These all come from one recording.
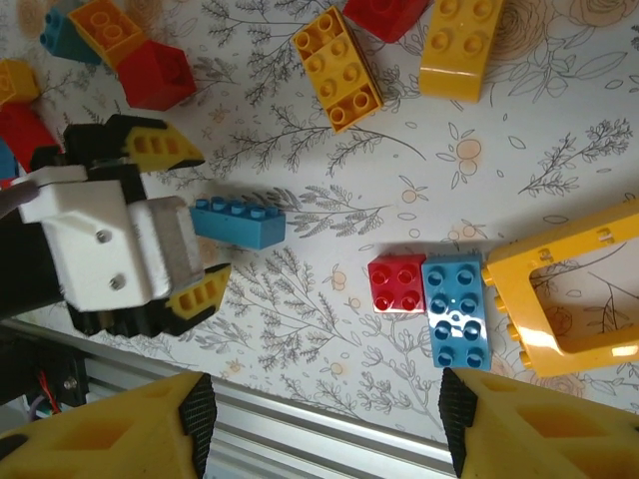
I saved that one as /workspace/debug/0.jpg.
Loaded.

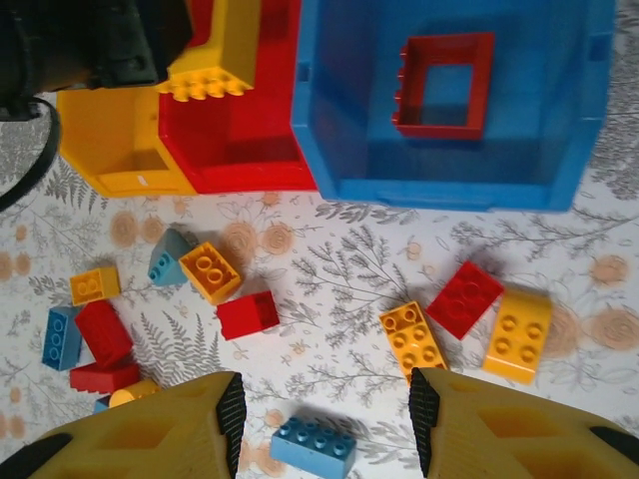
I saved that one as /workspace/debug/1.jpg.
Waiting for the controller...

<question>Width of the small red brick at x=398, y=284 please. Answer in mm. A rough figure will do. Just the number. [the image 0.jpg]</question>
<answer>30</answer>
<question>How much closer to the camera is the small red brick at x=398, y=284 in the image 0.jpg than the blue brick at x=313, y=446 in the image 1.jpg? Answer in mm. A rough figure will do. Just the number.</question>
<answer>72</answer>
